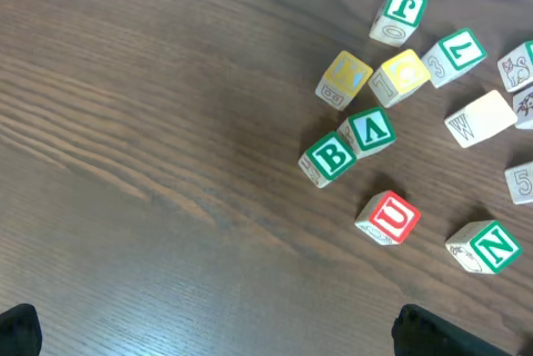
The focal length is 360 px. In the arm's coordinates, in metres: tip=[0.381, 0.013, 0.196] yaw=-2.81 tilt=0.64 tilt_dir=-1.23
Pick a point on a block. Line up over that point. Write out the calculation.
Block: at (483, 247)
Where the gripper would land: (214, 284)
Gap right in the picture ≈ 0.198 m
Gap up in the picture ≈ 0.028 m
Picture right, in the arm's axes = (cos(yaw), sin(yaw)) = (cos(-2.81), sin(-2.81)) = (-0.946, -0.326)
Picture up, in the arm's axes = (-sin(yaw), cos(yaw)) = (0.326, -0.946)
Move = gap right × picture right + gap up × picture up = 0.198 × (-0.946, -0.326) + 0.028 × (0.326, -0.946) = (-0.178, -0.091) m
Goal = tip + move = (0.381, 0.013) + (-0.178, -0.091) = (0.203, -0.078) m
Distance to move = √((-0.178)² + (-0.091)²) = 0.200 m
Lined up already (within 0.02 m)? 0.200 ≥ 0.02, so no
